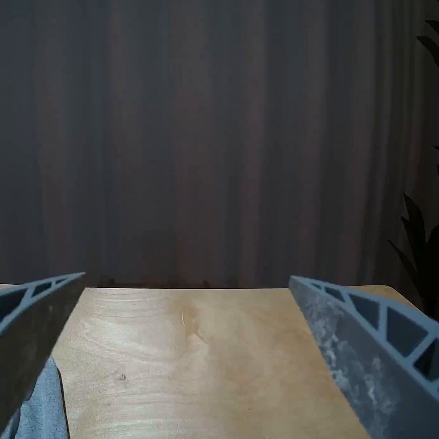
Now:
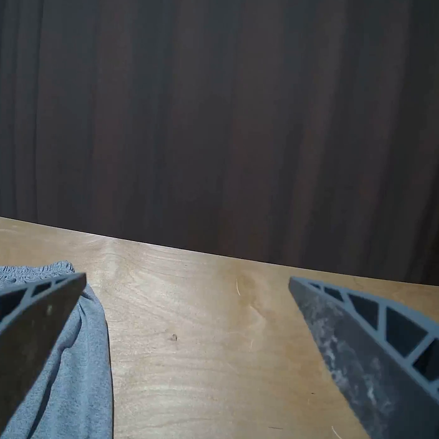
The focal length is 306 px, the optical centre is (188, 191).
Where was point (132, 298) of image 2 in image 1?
[83, 346]
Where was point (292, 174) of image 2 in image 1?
[237, 193]
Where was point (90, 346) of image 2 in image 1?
[45, 397]
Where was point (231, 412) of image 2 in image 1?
[176, 437]
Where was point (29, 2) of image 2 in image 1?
out of view
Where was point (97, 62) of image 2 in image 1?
[36, 108]
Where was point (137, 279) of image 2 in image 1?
[87, 326]
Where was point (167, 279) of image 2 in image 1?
[116, 322]
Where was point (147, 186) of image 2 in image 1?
[100, 224]
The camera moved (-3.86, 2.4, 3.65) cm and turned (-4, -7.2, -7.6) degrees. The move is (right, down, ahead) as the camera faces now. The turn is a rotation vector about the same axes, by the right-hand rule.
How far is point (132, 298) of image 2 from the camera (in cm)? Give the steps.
Same point in image 1: (83, 346)
Lens distortion: too large to triangulate
Depth ≈ 33.4 cm
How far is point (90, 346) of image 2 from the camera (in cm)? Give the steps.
Same point in image 1: (45, 397)
Lens distortion: too large to triangulate
Depth ≈ 24.2 cm
